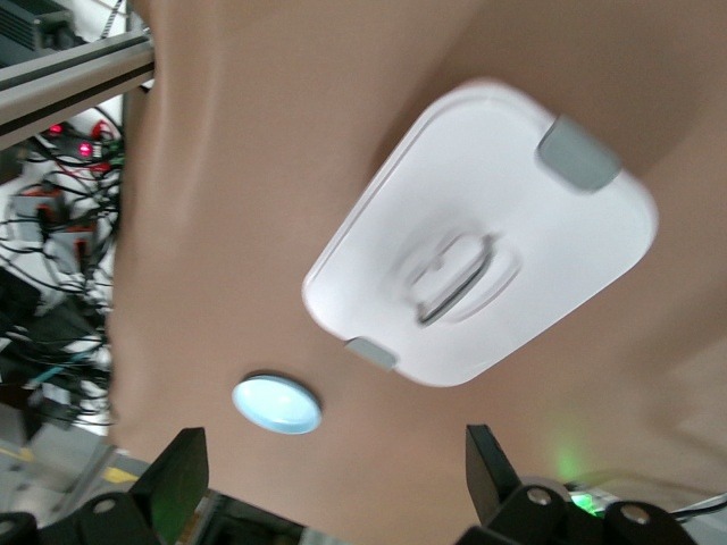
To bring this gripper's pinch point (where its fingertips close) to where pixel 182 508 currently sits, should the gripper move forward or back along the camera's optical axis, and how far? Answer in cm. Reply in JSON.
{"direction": "back", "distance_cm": 3.5}

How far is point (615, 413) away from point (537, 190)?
0.557 metres

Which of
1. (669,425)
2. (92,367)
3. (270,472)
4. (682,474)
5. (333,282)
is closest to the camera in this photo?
(333,282)

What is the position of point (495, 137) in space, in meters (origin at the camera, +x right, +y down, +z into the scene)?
(0.103, -0.109, 0.348)

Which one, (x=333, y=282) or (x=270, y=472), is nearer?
(x=333, y=282)

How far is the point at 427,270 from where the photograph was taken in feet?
1.463

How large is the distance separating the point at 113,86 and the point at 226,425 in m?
0.807

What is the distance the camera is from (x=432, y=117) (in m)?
0.352

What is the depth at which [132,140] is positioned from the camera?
606 millimetres

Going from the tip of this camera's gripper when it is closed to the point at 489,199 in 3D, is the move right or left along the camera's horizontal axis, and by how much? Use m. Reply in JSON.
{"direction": "right", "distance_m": 0.118}

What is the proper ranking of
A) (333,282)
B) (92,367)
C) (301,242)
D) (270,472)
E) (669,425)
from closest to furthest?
1. (333,282)
2. (301,242)
3. (669,425)
4. (92,367)
5. (270,472)

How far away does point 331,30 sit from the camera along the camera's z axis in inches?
18.32

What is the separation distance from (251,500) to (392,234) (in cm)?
116.5

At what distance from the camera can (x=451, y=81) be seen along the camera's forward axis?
472 mm

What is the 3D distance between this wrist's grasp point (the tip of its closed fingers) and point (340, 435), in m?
0.846

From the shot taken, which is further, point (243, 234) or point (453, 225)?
point (243, 234)

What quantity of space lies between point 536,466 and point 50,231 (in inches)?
38.64

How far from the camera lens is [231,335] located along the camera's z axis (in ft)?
2.690

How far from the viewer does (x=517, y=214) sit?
0.386 meters

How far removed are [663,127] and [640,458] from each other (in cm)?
62.7

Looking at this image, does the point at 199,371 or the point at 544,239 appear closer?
the point at 544,239

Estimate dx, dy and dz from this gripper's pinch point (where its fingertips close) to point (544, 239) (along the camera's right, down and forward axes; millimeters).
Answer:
(172, -92, 231)

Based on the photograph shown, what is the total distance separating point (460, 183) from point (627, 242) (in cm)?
15.4

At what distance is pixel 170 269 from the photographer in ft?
2.437

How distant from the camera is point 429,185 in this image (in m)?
0.387

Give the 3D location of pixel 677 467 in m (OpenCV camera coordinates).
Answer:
(0.568, 0.352, 0.794)

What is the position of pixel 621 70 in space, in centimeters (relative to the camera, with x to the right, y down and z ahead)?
(25.6, -20.3, 43.5)
